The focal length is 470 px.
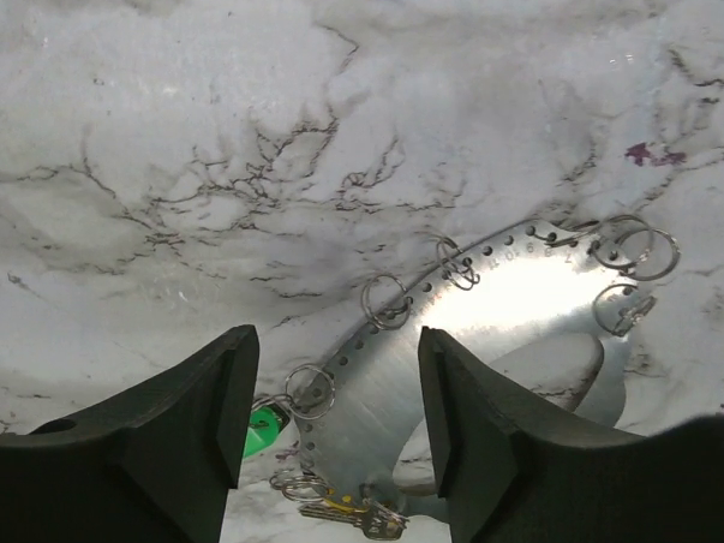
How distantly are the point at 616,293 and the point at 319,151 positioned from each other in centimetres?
14.2

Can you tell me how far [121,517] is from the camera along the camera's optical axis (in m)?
0.06

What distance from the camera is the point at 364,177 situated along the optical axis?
0.18m

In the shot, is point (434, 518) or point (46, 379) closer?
point (46, 379)

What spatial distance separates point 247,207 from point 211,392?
9.9 centimetres

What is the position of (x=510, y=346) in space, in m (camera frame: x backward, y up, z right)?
(-0.211, -0.034, 0.067)

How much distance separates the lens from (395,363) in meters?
0.21

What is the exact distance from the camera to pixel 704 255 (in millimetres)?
203

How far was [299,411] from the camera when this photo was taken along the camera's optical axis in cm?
21.3

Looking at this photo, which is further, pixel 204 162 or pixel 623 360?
pixel 623 360

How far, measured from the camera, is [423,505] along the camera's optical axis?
0.23m

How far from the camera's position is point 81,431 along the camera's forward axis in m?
0.07

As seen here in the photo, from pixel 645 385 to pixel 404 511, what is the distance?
132 mm

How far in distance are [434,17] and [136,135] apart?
0.384ft

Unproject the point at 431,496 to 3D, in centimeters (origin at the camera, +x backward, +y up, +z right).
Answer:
(-23.0, -11.1, 3.4)

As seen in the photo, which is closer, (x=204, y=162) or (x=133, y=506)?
(x=133, y=506)

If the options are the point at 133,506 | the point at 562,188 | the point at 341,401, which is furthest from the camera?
the point at 341,401

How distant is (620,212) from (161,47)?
0.619ft

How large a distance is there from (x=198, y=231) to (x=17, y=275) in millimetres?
77

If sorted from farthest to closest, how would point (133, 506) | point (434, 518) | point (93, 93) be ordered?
point (434, 518) → point (93, 93) → point (133, 506)

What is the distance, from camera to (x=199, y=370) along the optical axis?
10.2 centimetres

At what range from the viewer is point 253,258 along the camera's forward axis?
0.19 metres

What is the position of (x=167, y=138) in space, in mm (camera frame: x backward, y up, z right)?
(-176, 50, -73)
